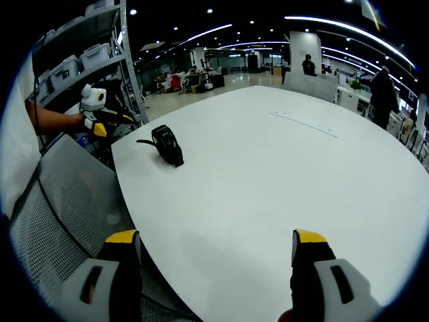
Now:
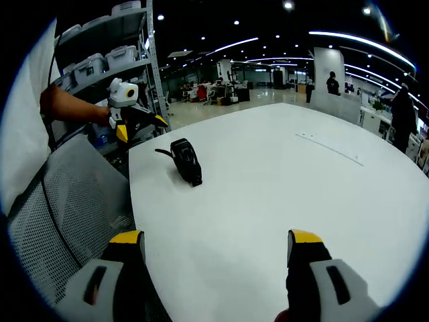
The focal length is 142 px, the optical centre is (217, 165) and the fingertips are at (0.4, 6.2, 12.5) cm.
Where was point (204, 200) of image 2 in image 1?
[188, 183]
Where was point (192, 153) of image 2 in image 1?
[172, 136]
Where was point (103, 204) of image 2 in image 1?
[96, 199]
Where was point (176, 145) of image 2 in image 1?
[157, 131]
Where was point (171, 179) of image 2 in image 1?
[154, 164]
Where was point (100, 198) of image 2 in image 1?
[93, 194]
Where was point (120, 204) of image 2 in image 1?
[113, 198]
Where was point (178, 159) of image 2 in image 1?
[160, 144]
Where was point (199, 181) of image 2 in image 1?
[181, 161]
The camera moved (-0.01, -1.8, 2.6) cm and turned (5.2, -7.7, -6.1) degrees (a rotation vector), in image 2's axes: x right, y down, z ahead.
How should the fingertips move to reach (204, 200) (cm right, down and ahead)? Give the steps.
In image 1: (188, 183)
Lens distortion: small
With the camera's turn undone = (188, 183) rotated by (-5.2, 7.7, 6.1) degrees = (205, 194)
Parallax in y = 194 - 200 = -6 px, too small to triangulate
Depth by eye ≈ 27.0 cm
Right of the camera = (x - centre x) × depth / focal length = (204 - 217) × 27.0 / 142 = -2.5 cm
Down from the camera = (y - centre y) × depth / focal length = (200 - 165) × 27.0 / 142 = 6.7 cm
From the fingertips = (right, down, depth) - fingertips = (-2.5, 6.7, 27.0) - (0.4, 6.2, 12.5) = (-2.9, 0.5, 14.5) cm
Between the fingers? no
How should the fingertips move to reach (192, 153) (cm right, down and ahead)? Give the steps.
In image 1: (172, 136)
Lens distortion: small
With the camera's turn undone = (172, 136) rotated by (-5.2, 7.7, 6.1) degrees = (195, 146)
Parallax in y = 146 - 153 = -7 px, too small to triangulate
Depth by eye ≈ 30.0 cm
Right of the camera ≈ -5.4 cm
Down from the camera ≈ -2.7 cm
From the fingertips = (right, down, depth) - fingertips = (-5.4, -2.7, 30.0) - (0.4, 6.2, 12.5) = (-5.8, -8.9, 17.5) cm
Between the fingers? no
